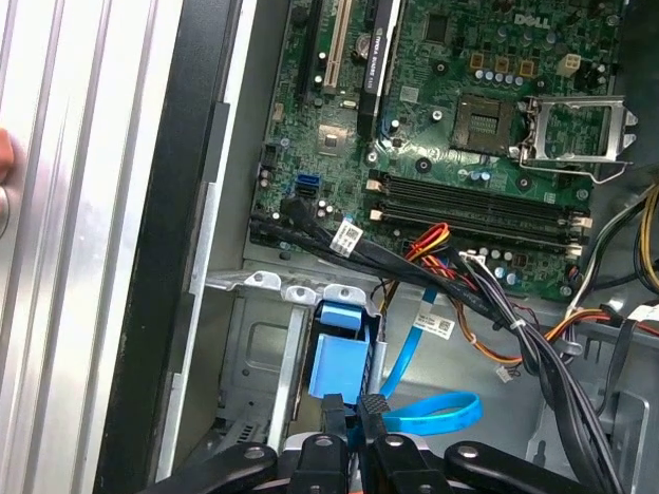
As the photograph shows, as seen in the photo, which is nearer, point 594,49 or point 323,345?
point 323,345

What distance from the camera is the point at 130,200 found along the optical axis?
340 millimetres

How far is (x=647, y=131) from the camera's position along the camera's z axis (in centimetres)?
27.2

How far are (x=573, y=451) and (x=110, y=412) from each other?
21.1 cm

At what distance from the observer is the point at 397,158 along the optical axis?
0.32m

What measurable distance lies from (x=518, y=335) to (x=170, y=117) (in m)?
0.21

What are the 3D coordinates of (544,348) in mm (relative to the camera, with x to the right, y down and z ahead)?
(124, 59, 242)

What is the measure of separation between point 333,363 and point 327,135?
0.20m

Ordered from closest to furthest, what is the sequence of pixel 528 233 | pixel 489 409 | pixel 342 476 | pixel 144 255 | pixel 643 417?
pixel 342 476 < pixel 144 255 < pixel 643 417 < pixel 528 233 < pixel 489 409

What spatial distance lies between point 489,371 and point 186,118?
0.28m

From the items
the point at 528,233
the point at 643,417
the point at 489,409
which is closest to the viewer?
the point at 643,417

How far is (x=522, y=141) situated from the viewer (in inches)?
12.14

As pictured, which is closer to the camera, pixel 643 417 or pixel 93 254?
pixel 643 417

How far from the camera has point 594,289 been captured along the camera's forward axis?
31.2cm

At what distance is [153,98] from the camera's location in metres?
0.34

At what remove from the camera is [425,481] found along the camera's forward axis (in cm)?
8.9

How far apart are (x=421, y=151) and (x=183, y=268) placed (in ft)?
0.70

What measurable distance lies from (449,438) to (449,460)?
24.7 centimetres

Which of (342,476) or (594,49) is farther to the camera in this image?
(594,49)

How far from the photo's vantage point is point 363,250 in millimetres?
241

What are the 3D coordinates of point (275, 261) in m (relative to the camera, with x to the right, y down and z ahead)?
(-0.042, 0.011, 0.326)

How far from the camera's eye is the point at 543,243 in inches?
11.64

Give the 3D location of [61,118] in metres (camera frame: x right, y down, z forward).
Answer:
(-0.221, -0.106, 0.342)
